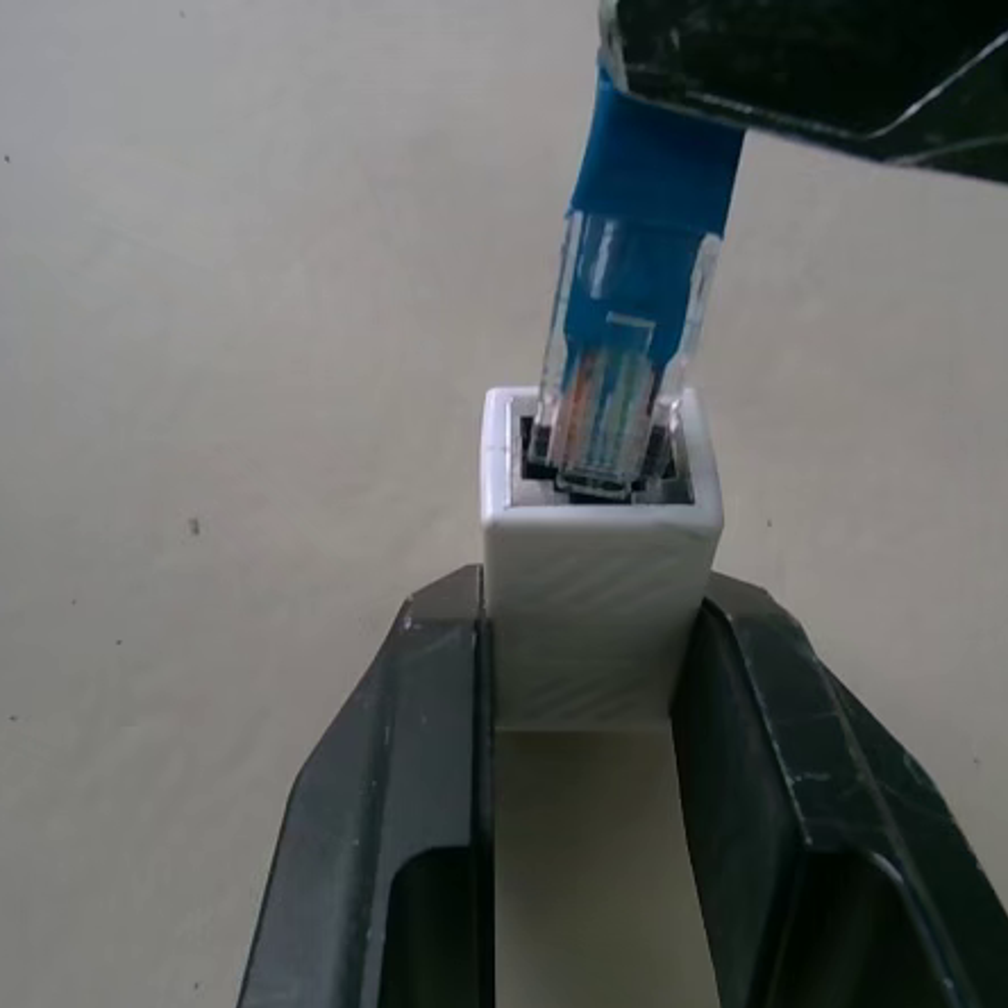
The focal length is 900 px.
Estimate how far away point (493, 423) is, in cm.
8.4
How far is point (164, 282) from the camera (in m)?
0.128
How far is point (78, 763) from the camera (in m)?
0.099
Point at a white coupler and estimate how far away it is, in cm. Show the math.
Pixel: (595, 570)
Endpoints: (485, 559), (714, 562)
Size in the image = sqrt((714 - 485)^2 + (562 - 559)^2) = 229 px
True size ≈ 2.0 cm
Depth = focal length * true size / size in the image = 900 * 2.0 / 229 = 7.9 cm
